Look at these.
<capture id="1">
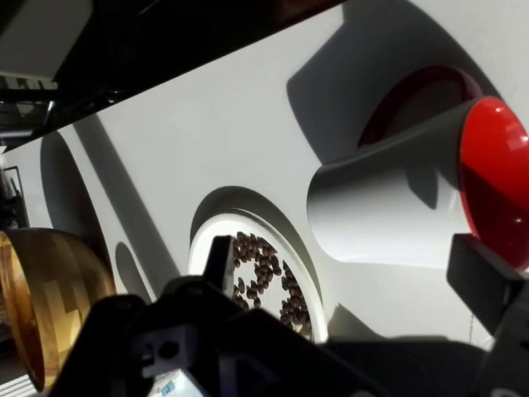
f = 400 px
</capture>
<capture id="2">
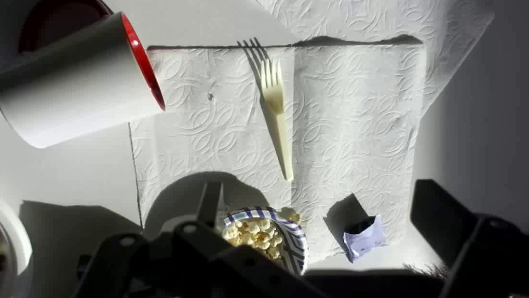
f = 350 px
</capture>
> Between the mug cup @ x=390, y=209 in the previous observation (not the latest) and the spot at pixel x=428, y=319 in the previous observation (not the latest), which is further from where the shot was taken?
The spot at pixel x=428, y=319 in the previous observation (not the latest)
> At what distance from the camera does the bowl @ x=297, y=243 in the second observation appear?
Approximately 43.8 centimetres
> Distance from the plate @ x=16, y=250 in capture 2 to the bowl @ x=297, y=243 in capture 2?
Approximately 30.6 centimetres
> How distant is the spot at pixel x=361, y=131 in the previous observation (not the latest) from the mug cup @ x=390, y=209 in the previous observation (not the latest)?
Approximately 11.9 centimetres
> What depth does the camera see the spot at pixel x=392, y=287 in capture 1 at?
Approximately 31.8 centimetres
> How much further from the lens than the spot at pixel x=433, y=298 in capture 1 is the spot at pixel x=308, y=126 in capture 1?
Approximately 5.6 centimetres
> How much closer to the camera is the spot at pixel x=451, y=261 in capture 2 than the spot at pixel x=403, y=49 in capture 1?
14.1 centimetres
